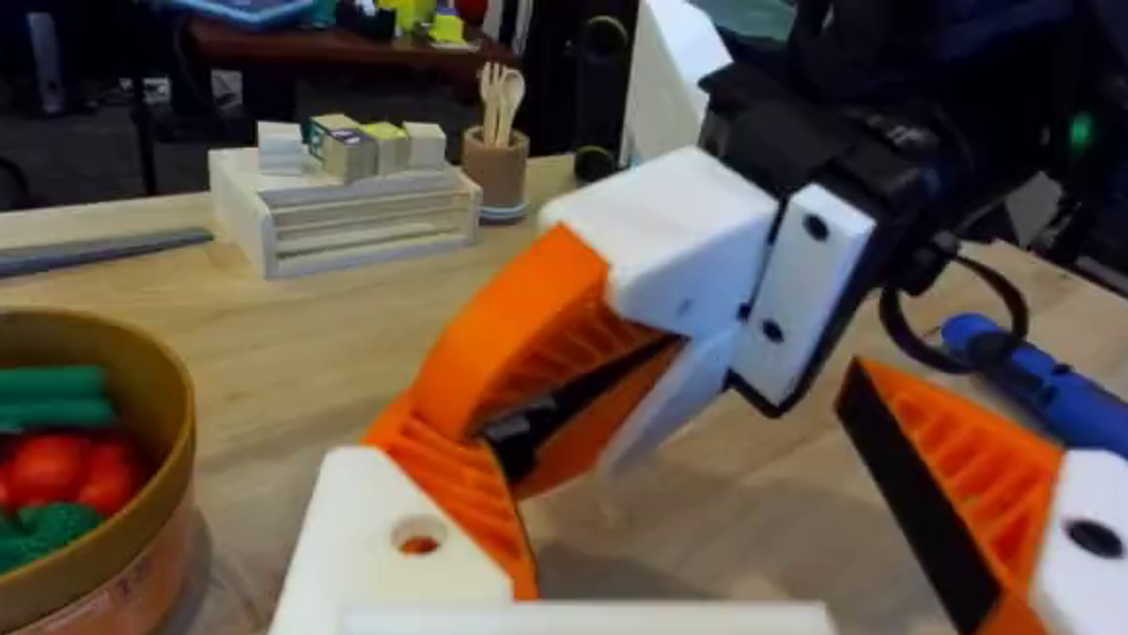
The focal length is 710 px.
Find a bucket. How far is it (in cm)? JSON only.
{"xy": [165, 420], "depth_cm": 29.2}
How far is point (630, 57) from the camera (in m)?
0.292
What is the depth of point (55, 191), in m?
2.256
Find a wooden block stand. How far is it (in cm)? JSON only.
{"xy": [350, 204], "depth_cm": 53.5}
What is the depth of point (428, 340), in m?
0.483
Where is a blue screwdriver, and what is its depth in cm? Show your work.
Location: (1041, 379)
Edge pixels: (1029, 410), (1059, 362)
Apparent size = √((1059 - 1029)² + (410 - 362)²) = 57 px
Real size ≈ 4.2 cm
Depth = focal length × real size / apparent size = 710 × 4.2 / 57 = 52.3 cm
